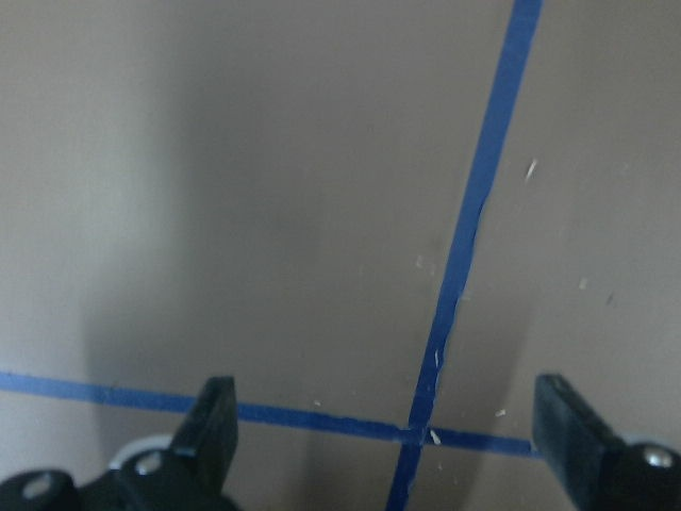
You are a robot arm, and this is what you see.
**Depth reading at the spot at (582, 125) in centimetres? A rough figure will do.**
approximately 18 cm

**At what distance from the camera does the spot at (288, 183) appear in centimetres? A rough figure will do.**
approximately 19 cm

**Which of the spot at (398, 207) or the spot at (442, 397) is the shorter distance from the camera?**
the spot at (398, 207)

**Give the depth of the spot at (1, 257) relative to the camera. (Unit: centimetres) A rough figure will do.**
approximately 20 cm

**What is the true 3D distance from the spot at (359, 404) to the spot at (1, 257) in centimetres? A rough figure will do.**
approximately 16 cm

